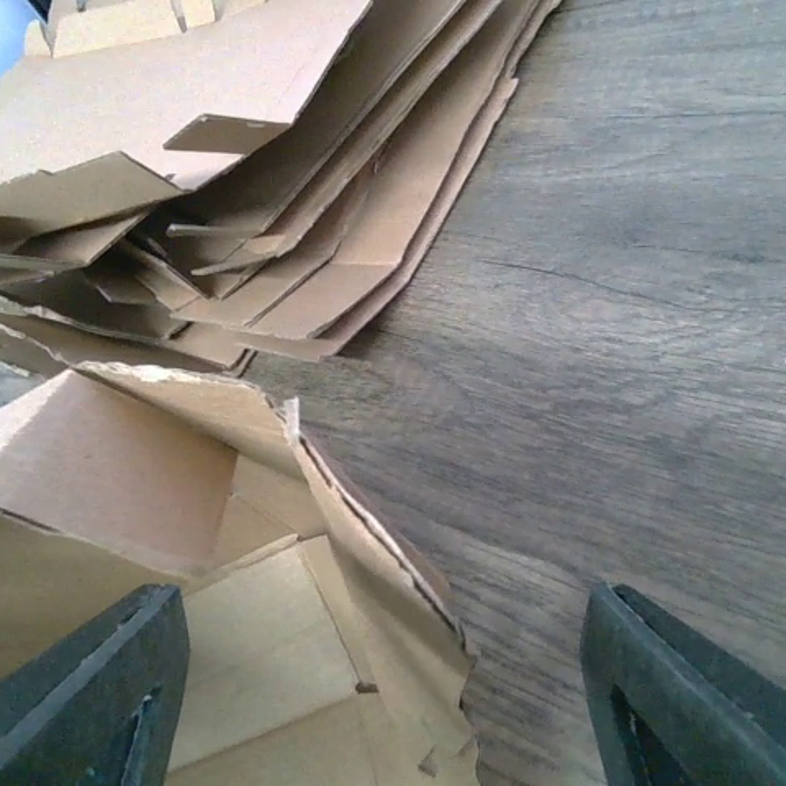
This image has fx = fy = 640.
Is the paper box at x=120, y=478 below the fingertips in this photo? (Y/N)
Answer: N.
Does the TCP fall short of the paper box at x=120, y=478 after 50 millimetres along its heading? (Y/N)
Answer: N
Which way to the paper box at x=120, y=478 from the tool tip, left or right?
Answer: Left, judging by the image.
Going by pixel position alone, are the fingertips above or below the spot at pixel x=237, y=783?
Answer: In the photo, the fingertips are above the spot at pixel x=237, y=783.
